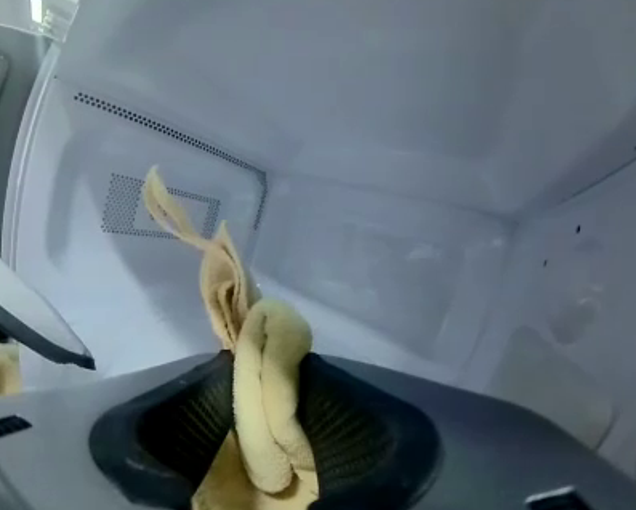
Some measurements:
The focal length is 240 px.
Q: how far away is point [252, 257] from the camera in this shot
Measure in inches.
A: 13.2 inches
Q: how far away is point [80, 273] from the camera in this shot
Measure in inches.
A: 5.7 inches
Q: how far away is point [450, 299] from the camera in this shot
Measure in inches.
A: 9.5 inches
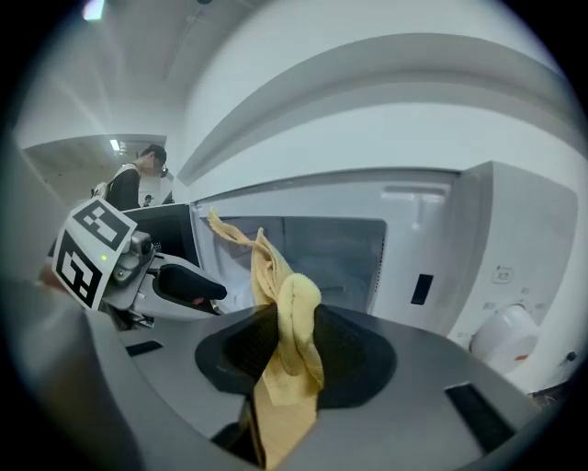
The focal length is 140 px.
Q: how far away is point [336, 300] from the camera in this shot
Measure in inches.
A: 9.9 inches
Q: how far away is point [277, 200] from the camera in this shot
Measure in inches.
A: 4.7 inches
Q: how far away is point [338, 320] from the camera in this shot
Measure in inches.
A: 3.0 inches
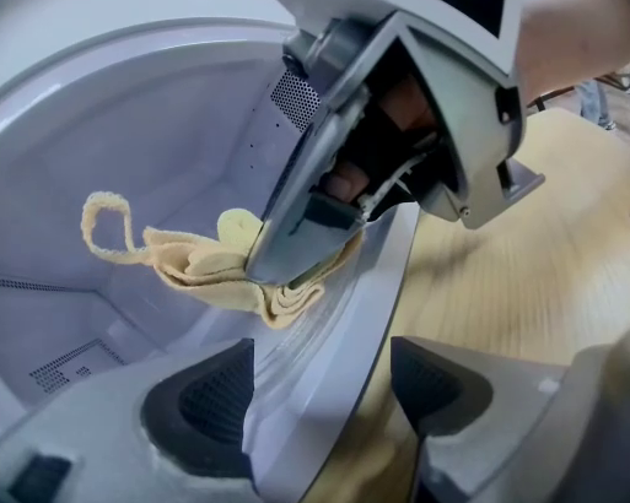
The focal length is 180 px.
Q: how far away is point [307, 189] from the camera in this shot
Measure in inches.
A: 2.8 inches
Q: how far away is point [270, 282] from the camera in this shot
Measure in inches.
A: 4.7 inches
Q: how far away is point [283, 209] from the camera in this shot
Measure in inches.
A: 3.2 inches
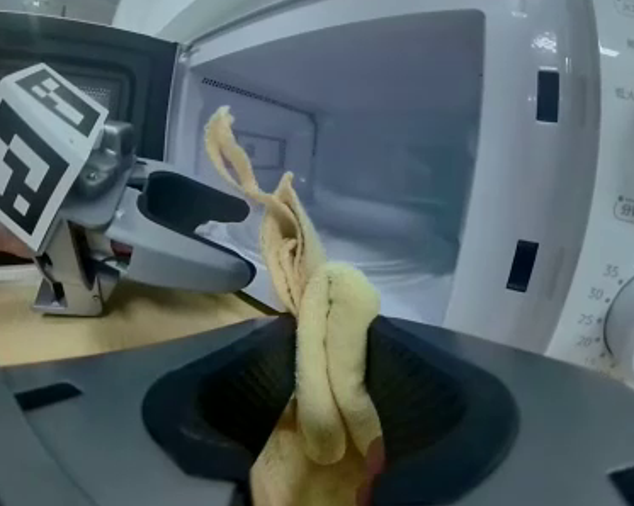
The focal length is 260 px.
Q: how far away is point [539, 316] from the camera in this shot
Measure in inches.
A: 4.0 inches
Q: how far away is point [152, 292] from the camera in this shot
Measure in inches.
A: 8.8 inches
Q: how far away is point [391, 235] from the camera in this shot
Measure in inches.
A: 12.6 inches
